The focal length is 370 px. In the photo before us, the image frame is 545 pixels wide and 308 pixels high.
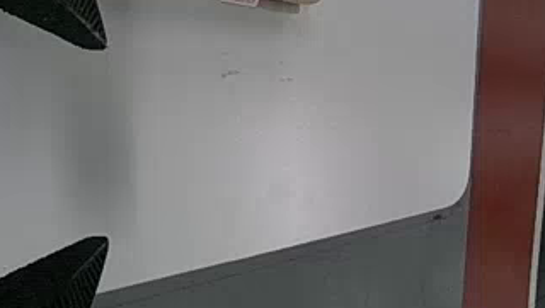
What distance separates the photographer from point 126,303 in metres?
1.029

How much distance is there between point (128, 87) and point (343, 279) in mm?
1469

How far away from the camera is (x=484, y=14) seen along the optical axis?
195.5 cm

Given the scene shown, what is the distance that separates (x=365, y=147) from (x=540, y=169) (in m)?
2.761

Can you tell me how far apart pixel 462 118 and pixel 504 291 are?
8.246 ft

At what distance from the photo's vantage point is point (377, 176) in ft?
1.184

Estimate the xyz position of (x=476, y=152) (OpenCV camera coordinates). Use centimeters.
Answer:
(110.3, -1.0, 205.6)

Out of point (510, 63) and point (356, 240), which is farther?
point (510, 63)

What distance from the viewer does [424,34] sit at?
1.241ft

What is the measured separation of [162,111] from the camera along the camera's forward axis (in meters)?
0.237

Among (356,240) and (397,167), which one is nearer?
(397,167)

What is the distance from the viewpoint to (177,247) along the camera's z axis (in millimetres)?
254

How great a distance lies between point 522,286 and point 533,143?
0.952 meters

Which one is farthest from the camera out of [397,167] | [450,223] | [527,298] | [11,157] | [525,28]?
[527,298]

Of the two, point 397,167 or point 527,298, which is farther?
point 527,298

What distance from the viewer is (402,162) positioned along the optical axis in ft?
1.250

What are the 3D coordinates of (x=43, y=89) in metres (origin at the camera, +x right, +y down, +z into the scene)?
(-0.128, -0.036, 0.198)

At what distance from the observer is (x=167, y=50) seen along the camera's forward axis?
234 mm

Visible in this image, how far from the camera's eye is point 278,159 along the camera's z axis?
29.4 cm

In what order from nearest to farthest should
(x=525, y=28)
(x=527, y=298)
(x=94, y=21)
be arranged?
(x=94, y=21) < (x=525, y=28) < (x=527, y=298)

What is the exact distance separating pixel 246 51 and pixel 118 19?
9.0 cm

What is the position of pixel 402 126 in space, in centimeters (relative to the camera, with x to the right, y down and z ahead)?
(13.0, -2.7, 37.5)

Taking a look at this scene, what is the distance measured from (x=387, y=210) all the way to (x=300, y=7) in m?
0.213
